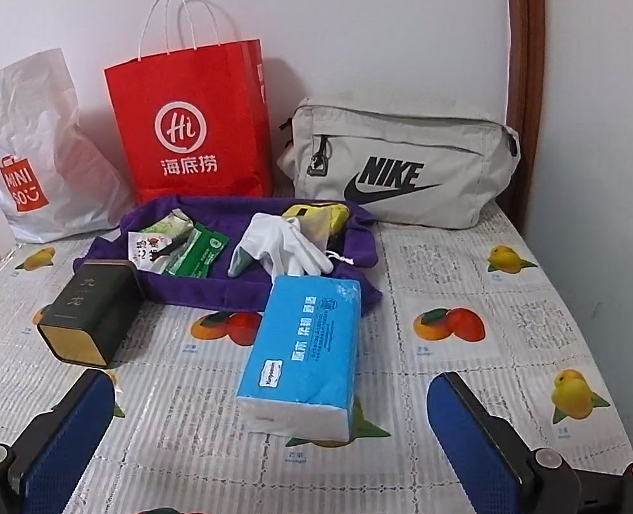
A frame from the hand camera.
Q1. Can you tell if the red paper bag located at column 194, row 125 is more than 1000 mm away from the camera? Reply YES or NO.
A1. NO

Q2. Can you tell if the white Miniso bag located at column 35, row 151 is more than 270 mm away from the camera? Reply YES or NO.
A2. YES

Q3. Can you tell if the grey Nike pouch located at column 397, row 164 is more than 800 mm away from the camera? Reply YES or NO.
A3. NO

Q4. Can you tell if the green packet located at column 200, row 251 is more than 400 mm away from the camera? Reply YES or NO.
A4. YES

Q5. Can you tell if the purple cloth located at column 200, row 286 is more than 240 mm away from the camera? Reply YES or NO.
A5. YES

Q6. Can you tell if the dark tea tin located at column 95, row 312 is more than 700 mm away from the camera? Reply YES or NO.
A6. NO

